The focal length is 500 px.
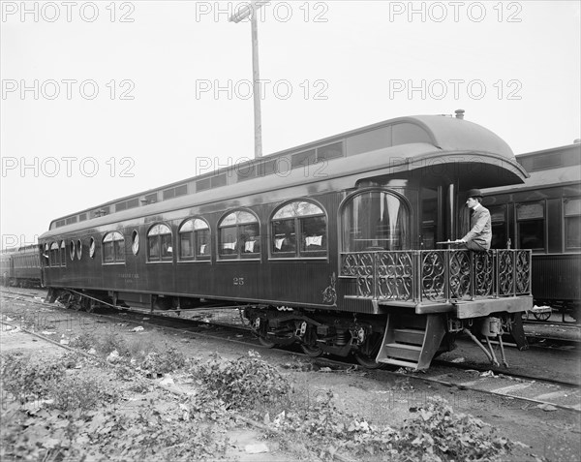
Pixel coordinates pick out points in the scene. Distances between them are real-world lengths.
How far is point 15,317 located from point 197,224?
324 inches

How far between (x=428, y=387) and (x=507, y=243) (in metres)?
4.06

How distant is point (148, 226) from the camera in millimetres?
13156

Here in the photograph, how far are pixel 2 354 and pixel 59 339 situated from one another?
104 inches

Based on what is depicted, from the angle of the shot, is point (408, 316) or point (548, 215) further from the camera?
point (548, 215)

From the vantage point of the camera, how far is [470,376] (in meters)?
7.46

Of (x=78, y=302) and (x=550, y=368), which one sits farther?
(x=78, y=302)

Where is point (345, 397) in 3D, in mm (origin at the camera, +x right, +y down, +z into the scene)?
(698, 2124, 6391)

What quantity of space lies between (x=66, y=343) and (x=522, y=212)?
9873mm

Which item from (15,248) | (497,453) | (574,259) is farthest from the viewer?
(15,248)

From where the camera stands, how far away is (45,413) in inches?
193

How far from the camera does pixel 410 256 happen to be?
6828 mm

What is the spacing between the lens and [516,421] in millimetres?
5426

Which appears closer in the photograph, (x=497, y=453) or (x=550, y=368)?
(x=497, y=453)

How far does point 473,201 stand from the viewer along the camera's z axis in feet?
23.9

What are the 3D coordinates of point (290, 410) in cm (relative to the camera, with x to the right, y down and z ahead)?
(1, 194, 543)

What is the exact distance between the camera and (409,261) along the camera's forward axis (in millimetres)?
6852

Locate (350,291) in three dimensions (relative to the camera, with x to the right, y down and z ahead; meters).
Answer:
(0.89, 0.90, 7.53)

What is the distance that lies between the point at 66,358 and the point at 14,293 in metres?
25.2

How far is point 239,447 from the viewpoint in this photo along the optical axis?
4.54 meters

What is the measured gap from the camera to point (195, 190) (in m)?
12.4

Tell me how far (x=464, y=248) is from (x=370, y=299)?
1.59 meters

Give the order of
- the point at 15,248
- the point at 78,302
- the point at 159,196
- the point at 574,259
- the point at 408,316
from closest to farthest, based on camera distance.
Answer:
the point at 408,316 → the point at 574,259 → the point at 159,196 → the point at 78,302 → the point at 15,248
